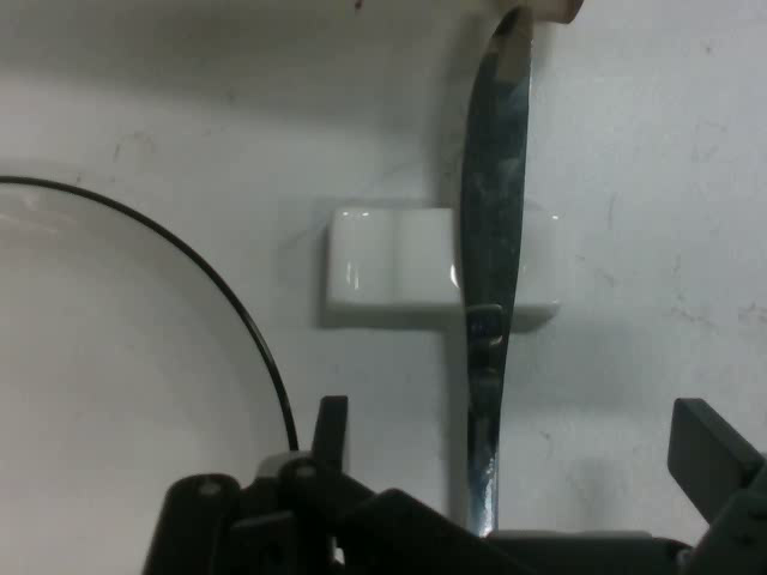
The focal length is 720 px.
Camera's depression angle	80 deg
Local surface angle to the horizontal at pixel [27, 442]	1 deg
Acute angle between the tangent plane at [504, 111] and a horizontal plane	4 deg
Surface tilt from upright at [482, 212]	72 deg
